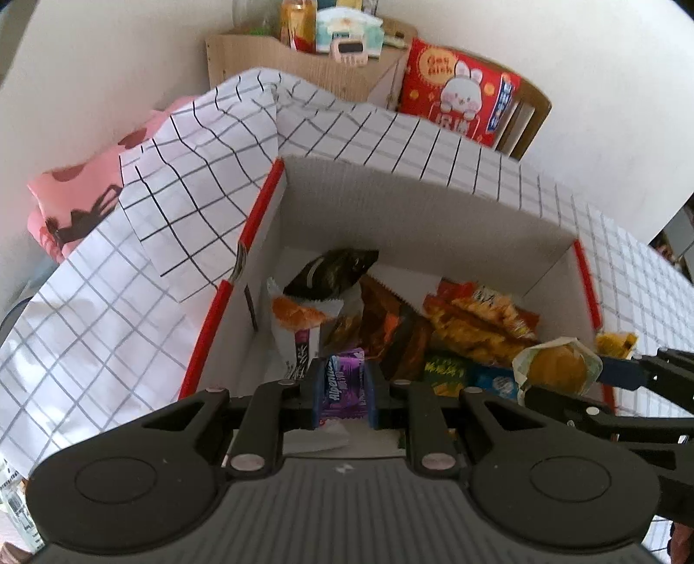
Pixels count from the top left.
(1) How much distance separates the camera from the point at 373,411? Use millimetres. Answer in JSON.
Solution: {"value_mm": 96}
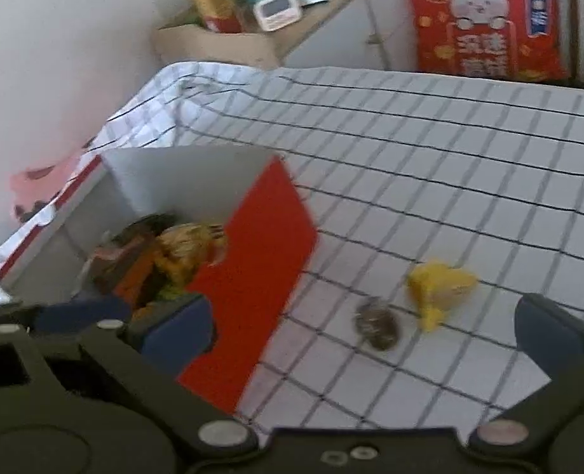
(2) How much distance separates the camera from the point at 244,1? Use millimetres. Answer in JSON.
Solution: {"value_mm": 863}
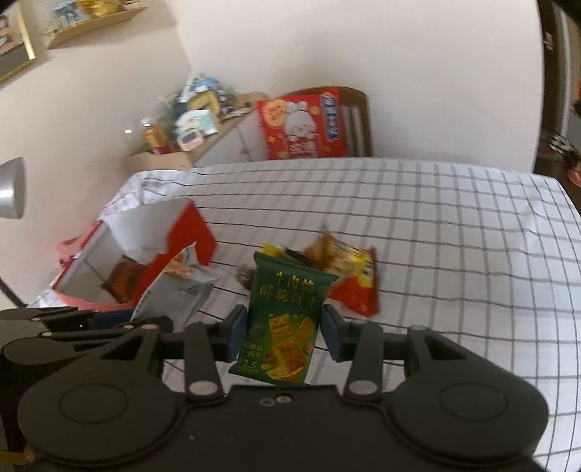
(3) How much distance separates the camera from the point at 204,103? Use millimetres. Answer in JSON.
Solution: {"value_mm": 1001}
